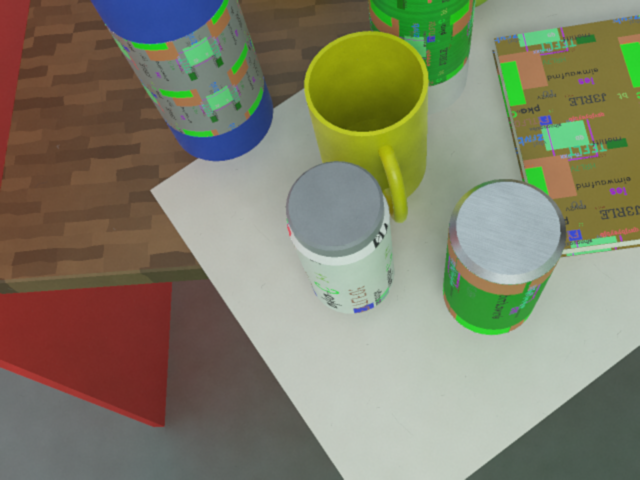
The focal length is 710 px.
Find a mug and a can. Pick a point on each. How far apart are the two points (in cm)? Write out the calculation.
Mug: pixel (368, 101), depth ≈ 55.7 cm
Can: pixel (500, 254), depth ≈ 40.0 cm
Difference across the image ≈ 13.3 cm
Depth difference = 55.7 − 40.0 = 15.7 cm
Distance = √(difference across the image² + depth difference²) = √(13.3² + 15.7²) = 20.6 cm
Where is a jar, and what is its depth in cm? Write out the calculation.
Location: (342, 235)
Opposite edges: (292, 242), (390, 233)
Apparent size = √((390 − 292)² + (242 − 233)²) = 98 px
Actual size ≈ 6.0 cm
Depth = focal length × actual size ÷ apparent size = 710 × 6.0 ÷ 98 = 43.5 cm
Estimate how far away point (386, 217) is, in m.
0.431
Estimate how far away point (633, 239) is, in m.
0.502
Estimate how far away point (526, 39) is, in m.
0.576
